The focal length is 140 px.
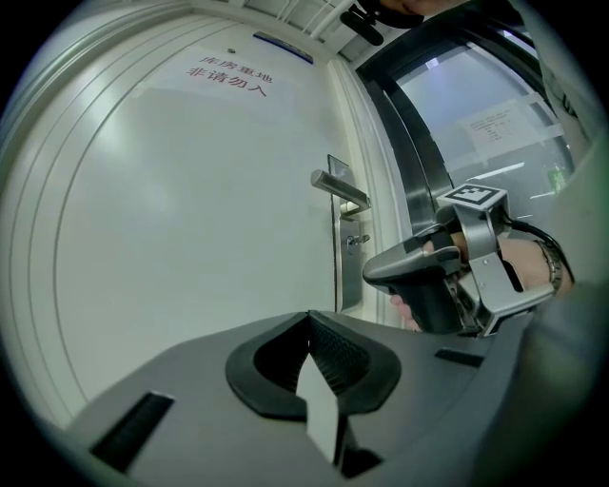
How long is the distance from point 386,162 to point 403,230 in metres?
0.209

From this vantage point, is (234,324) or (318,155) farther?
(318,155)

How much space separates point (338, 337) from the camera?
0.071 metres

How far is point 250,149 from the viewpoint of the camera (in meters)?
0.197

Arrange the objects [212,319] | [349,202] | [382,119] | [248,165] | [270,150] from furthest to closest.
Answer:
[382,119] > [349,202] > [270,150] > [248,165] > [212,319]

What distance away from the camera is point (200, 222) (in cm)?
14.9

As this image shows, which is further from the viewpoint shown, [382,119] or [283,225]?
[382,119]

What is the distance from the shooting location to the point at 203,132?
0.155 metres

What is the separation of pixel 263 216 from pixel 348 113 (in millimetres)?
466

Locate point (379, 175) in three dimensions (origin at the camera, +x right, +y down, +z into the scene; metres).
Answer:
(0.196, -0.181, 0.337)

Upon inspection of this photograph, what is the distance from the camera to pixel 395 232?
31.8 cm

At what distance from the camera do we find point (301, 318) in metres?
0.094

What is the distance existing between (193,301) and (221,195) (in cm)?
13.4

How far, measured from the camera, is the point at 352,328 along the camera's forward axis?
0.246 feet

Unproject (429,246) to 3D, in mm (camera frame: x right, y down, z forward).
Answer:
(118, 3, 112)

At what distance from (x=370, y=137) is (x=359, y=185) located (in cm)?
20.0

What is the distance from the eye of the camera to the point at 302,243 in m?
0.226

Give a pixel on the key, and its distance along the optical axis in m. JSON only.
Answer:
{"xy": [357, 241], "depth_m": 0.285}
